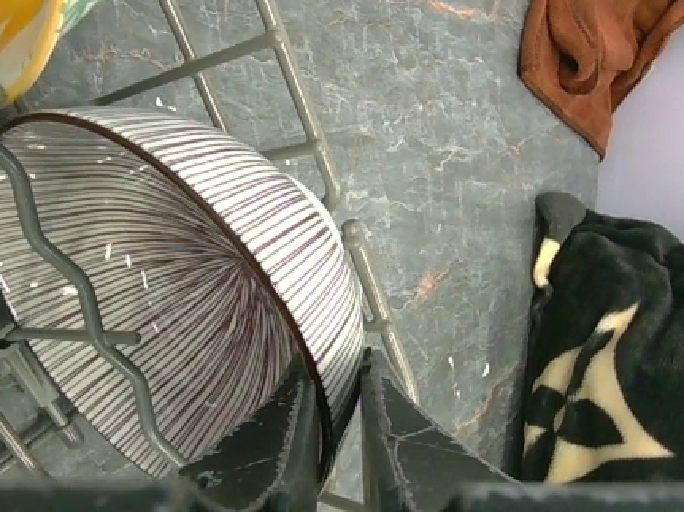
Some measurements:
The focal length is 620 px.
Question: Let me know the depth of the brown-striped bowl at pixel 161,301.
Answer: approximately 18.8 cm

Question: Let me know the depth of the spot at 221,492.
Answer: approximately 6.9 cm

Question: Let me know the depth of the spot at 242,485.
Answer: approximately 7.2 cm

Question: Let me know the depth of the spot at 46,489.
Answer: approximately 3.4 cm

Question: Let me know the depth of the spot at 326,362.
Answer: approximately 12.1 cm

